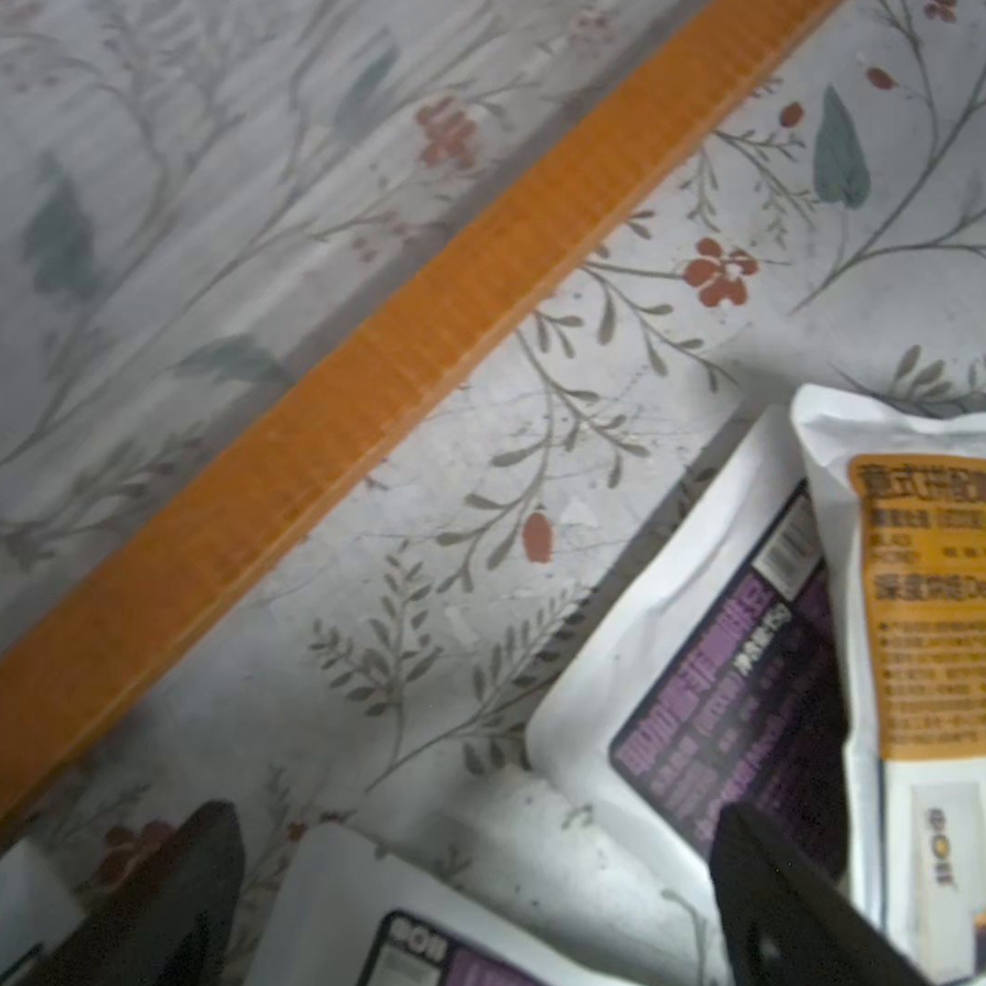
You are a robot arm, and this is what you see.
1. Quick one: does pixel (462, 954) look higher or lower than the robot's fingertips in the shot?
lower
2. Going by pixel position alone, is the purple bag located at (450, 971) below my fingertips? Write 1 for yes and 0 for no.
1
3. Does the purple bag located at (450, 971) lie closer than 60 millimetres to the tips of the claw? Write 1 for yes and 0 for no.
1
